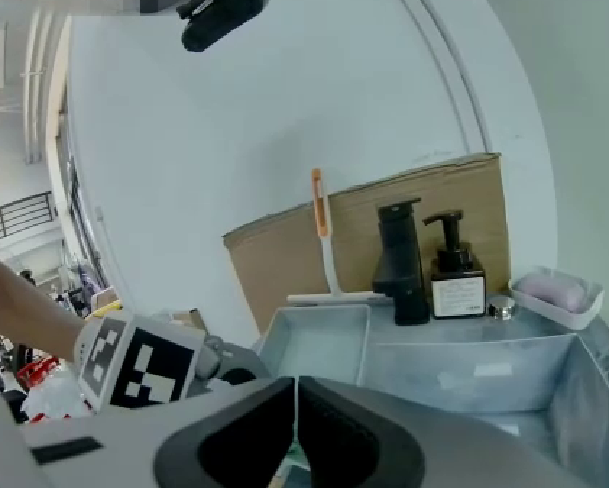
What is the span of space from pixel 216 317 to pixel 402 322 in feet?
2.19

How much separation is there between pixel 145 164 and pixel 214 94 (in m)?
0.46

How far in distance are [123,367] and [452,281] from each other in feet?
1.07

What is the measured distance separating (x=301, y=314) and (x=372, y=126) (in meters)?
0.33

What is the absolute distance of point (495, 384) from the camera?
0.603ft

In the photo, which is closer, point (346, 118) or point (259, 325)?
point (346, 118)

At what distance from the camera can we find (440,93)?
11.12 inches

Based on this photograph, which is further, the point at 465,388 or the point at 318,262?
the point at 318,262

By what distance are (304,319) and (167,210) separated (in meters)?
0.67

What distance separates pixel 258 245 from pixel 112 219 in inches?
47.47

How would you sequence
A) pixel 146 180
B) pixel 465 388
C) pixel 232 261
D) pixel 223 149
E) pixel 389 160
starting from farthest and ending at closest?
pixel 146 180, pixel 232 261, pixel 223 149, pixel 389 160, pixel 465 388

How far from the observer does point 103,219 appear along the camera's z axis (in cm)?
119.1

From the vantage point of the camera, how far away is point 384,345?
0.827 ft

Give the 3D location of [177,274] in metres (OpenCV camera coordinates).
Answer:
(-0.507, 0.110, 0.789)

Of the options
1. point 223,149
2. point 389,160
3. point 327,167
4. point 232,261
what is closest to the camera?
point 389,160

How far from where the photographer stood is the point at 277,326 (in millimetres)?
330

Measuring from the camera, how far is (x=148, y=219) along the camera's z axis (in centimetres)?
80.6

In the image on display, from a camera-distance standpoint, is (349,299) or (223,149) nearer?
(349,299)

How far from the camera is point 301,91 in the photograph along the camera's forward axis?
15.33 inches

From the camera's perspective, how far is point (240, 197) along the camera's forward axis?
52.3 centimetres

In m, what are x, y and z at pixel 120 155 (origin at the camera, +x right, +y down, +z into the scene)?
(-0.859, -0.446, 0.836)

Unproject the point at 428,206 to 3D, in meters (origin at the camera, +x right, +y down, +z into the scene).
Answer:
(0.187, -0.061, 0.307)

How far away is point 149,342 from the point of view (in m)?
0.11
